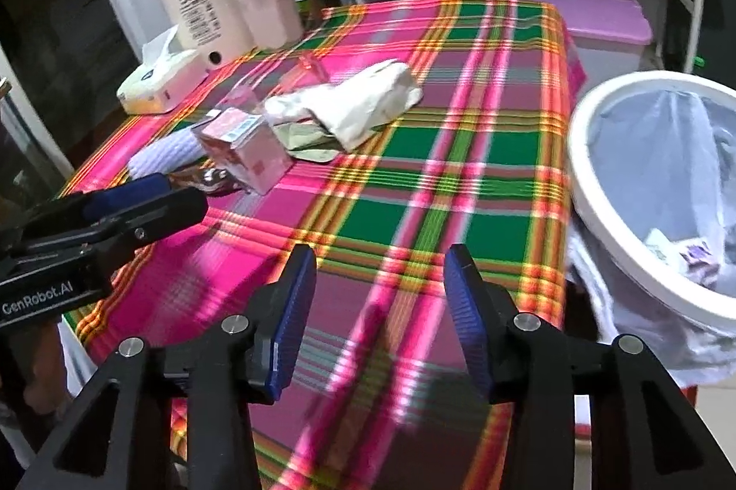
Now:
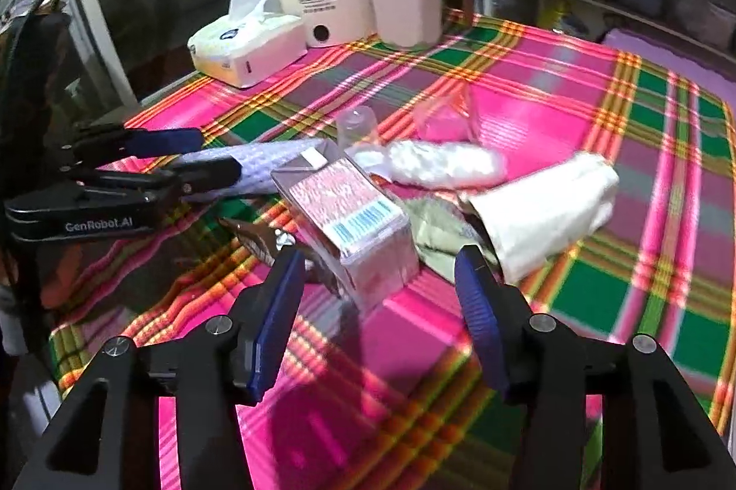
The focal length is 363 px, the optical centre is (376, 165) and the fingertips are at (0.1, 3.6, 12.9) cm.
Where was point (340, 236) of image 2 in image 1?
[230, 137]
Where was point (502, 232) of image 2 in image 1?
[331, 117]
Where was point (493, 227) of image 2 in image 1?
[323, 116]
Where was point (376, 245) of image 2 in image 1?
[249, 135]
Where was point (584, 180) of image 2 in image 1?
[381, 74]
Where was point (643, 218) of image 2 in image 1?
[452, 92]
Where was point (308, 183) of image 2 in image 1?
[212, 125]
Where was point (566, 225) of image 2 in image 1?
[375, 104]
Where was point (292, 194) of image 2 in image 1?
[204, 133]
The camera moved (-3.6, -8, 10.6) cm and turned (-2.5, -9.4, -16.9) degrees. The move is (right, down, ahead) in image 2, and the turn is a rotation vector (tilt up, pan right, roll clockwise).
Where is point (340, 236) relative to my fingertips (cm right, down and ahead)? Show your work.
Same point in image 1: (230, 137)
Lens distortion: small
Without the rotation = (230, 137) rotated by (2.5, 9.4, 16.9) degrees = (310, 92)
Shift in y = 92 - 236 = -144 px
Pixels from centre = 92 - 165 = -73 px
Depth = (focal length × move down - pixels from centre × move ahead) / shift = (363 × (-8) - (-73) × 10.6) / (-144) = (-2904 - (-773.8)) / (-144) = -2130.2 / (-144) = 14.8 cm
Right of the camera = (x - centre x) × depth / focal length = (340 - 376) × 14.8 / 363 = -1.5 cm
Down from the camera = (y - centre y) × depth / focal length = (236 - 165) × 14.8 / 363 = 2.9 cm
Offset = (right, down, depth) - fingertips = (-1.5, 2.9, 14.8) - (0.1, 3.6, 12.9) = (-1.6, -0.7, 1.9) cm
Between the fingers? no
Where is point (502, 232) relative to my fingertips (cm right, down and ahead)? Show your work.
Same point in image 1: (331, 117)
Lens distortion: small
Without the rotation = (331, 117) rotated by (2.5, 9.4, 16.9) degrees = (408, 99)
Shift in y = 99 - 232 = -133 px
Pixels from centre = 99 - 165 = -66 px
Depth = (focal length × move down - pixels from centre × move ahead) / shift = (363 × (-8) - (-66) × 10.6) / (-133) = (-2904 - (-699.6)) / (-133) = -2204.4 / (-133) = 16.6 cm
Right of the camera ≈ 6.1 cm
Down from the camera ≈ 3.2 cm
Offset = (right, down, depth) - fingertips = (6.1, 3.2, 16.6) - (0.1, 3.6, 12.9) = (6.0, -0.4, 3.7) cm
Between the fingers? no
